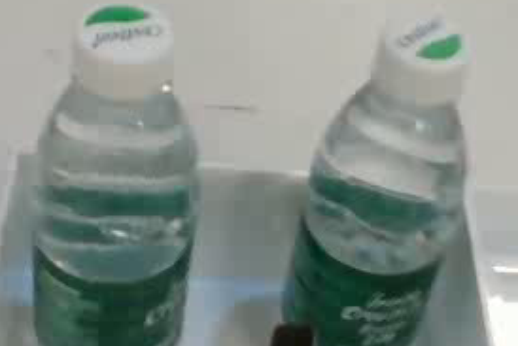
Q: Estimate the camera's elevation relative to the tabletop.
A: 430 millimeters.
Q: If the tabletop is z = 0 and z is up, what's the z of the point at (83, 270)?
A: 99 millimeters.
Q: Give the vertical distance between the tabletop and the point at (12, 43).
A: 0 millimeters.
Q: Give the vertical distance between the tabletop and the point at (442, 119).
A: 163 millimeters.
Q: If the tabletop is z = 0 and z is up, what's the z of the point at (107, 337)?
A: 62 millimeters.
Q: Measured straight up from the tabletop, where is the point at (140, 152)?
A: 150 millimeters.
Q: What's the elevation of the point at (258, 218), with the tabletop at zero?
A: 50 millimeters.
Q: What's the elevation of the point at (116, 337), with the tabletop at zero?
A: 62 millimeters.
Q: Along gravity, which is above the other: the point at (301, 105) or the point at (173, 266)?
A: The point at (173, 266).
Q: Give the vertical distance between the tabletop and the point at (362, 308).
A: 77 millimeters.
